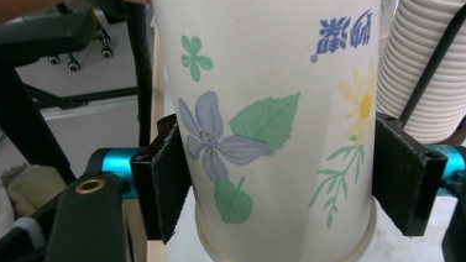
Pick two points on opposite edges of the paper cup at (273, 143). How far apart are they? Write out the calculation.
Real size ≈ 5.7 cm
Edges: (184, 143), (372, 143)
Size in pixels = 372 - 184 = 188 px
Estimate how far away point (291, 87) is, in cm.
6.2
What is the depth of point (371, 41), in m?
0.067
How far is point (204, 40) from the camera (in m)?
0.061
